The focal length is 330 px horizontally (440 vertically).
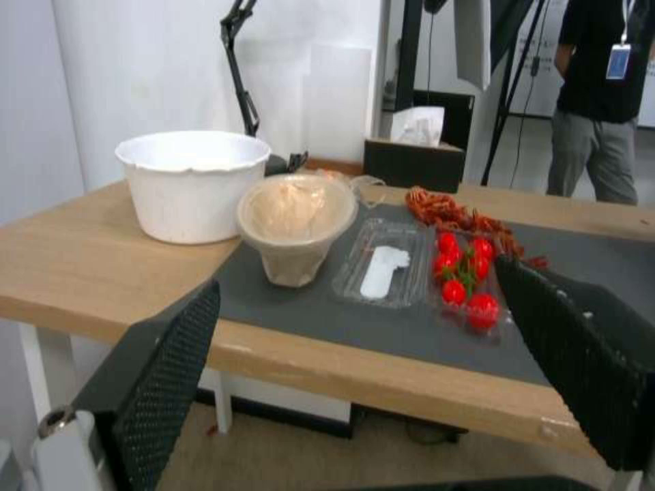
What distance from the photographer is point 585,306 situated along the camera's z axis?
0.267 ft

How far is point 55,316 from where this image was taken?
0.37 metres

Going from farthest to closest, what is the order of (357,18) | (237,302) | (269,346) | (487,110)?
1. (487,110)
2. (357,18)
3. (237,302)
4. (269,346)

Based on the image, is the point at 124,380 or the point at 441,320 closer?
the point at 124,380

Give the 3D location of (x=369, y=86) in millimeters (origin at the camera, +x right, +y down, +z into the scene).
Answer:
(103, -300, 818)

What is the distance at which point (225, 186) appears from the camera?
1.554 ft

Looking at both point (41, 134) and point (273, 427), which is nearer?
point (41, 134)

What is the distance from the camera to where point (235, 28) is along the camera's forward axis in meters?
0.77

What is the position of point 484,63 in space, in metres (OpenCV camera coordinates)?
(0.579, -0.516, 1.222)

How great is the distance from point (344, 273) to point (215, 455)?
37.49 inches

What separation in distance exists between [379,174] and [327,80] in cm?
21.8

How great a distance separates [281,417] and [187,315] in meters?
1.25

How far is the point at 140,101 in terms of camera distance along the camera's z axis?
97.7cm

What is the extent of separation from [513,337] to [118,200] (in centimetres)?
66.6

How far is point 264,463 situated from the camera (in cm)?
112.8

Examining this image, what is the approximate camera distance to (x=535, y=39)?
2.22 metres

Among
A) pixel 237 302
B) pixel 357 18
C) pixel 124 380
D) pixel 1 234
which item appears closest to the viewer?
pixel 124 380

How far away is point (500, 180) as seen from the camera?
8.622ft

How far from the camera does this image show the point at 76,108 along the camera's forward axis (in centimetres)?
102.1

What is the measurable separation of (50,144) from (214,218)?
0.78 metres

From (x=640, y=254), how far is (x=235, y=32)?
0.88 m

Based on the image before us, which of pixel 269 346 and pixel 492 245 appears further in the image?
pixel 492 245

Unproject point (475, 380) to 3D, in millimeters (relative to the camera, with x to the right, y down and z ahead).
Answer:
(138, 92, 310)
